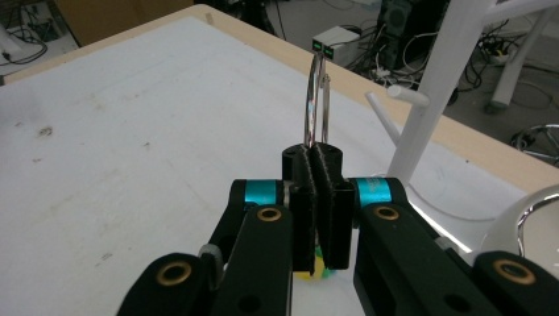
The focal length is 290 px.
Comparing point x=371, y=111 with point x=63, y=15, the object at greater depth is point x=63, y=15.
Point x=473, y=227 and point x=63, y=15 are 208.9 centimetres apart.
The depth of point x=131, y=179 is 32.5 centimetres.
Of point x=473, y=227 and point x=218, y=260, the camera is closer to point x=218, y=260.
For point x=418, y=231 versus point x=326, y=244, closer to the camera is point x=418, y=231.
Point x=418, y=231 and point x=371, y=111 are 34.5 centimetres apart.
